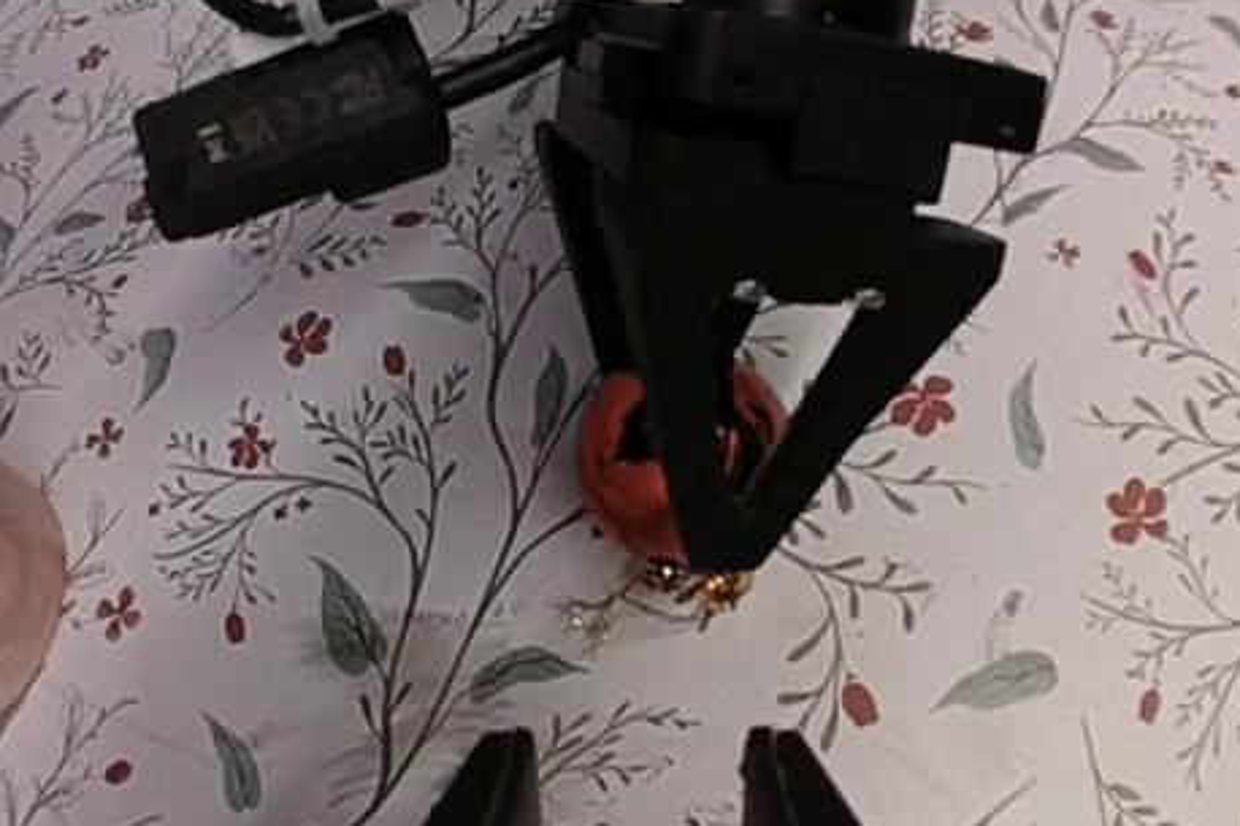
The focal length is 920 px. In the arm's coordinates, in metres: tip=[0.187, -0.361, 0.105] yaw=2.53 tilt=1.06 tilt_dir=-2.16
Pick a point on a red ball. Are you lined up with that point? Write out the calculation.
Red ball: pixel (626, 491)
Going straight down, the gripper lands at: (665, 819)
Gap right in the image ~ -0.007 m
Gap up in the image ~ 0.064 m
Image right, in the arm's axes = (cos(yaw), sin(yaw)) = (cos(2.53), sin(2.53)) = (-0.819, 0.574)
Image up, in the arm's axes = (-sin(yaw), cos(yaw)) = (-0.574, -0.819)
Move = gap right * image right + gap up * image up = -0.007 * (-0.819, 0.574) + 0.064 * (-0.574, -0.819) = (-0.031, -0.056) m
New position = tip + move = (0.187, -0.361) + (-0.031, -0.056) = (0.156, -0.417) m
Length of the move = sqrt((-0.031)**2 + (-0.056)**2) = 0.064 m
Lined up (within 0.02 m)? 0.064 >= 0.02, so no
